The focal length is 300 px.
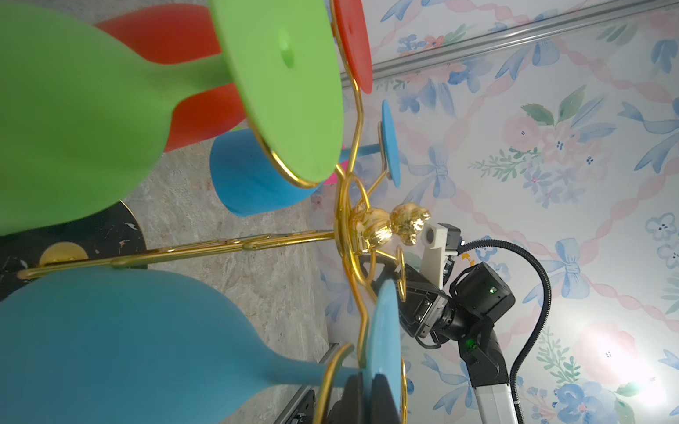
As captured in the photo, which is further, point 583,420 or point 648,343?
point 583,420

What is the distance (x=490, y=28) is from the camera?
71.6 centimetres

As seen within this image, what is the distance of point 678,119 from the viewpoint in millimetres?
621

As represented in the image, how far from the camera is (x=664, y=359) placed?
624mm

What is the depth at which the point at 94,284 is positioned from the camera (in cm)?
13.9

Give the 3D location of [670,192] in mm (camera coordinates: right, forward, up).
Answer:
(771, 620, 42)

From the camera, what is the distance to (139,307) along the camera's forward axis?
132mm

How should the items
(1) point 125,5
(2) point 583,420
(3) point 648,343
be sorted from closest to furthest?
(1) point 125,5 → (3) point 648,343 → (2) point 583,420

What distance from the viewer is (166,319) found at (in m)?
0.130

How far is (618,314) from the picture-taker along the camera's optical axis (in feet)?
2.137

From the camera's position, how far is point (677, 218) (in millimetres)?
614

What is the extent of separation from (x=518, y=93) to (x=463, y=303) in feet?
1.950

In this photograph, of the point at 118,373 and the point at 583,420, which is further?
the point at 583,420

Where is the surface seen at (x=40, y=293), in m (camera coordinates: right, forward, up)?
(-0.127, 0.138, -0.033)

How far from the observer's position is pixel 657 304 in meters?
0.625

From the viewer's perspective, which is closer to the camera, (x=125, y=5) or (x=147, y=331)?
(x=147, y=331)

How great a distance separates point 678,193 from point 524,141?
35.0cm

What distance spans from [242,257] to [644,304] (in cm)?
91.3

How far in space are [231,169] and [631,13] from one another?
0.948 metres

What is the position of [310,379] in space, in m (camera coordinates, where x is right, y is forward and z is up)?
(-0.012, 0.123, -0.066)

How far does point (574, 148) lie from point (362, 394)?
0.867m

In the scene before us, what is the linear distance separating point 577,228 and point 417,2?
623 millimetres

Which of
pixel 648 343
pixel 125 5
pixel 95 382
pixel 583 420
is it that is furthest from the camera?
pixel 583 420
